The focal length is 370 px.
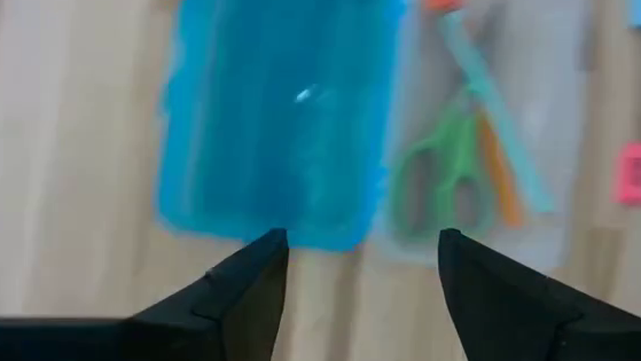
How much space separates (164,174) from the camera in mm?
260

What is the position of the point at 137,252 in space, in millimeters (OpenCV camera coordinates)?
(-124, 49, 256)

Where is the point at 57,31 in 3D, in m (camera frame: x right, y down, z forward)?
(-0.179, -0.102, 0.260)

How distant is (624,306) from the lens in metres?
0.284

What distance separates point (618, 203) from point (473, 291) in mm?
292

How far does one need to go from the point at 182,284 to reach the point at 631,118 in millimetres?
375

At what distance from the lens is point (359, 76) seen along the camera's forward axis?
10.81 inches

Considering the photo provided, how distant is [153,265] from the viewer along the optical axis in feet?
0.843

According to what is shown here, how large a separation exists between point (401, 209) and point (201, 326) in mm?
230

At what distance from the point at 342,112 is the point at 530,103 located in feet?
0.496

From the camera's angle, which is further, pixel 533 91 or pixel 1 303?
pixel 533 91

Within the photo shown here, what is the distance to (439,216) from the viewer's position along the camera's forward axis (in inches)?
10.67

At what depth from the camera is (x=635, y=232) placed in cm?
28.9

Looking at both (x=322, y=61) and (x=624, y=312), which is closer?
(x=624, y=312)

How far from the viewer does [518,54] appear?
287mm

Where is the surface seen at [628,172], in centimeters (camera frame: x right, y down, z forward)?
(25.3, -0.7, 29.1)

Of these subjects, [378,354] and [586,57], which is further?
[586,57]

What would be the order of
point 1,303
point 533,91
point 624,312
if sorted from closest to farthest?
point 624,312, point 1,303, point 533,91

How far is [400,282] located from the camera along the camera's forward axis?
0.270 meters

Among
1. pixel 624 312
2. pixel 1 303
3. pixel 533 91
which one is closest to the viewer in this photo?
pixel 624 312

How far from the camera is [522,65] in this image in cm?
28.7

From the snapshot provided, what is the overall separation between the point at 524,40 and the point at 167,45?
27.2 centimetres

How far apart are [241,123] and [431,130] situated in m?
0.140
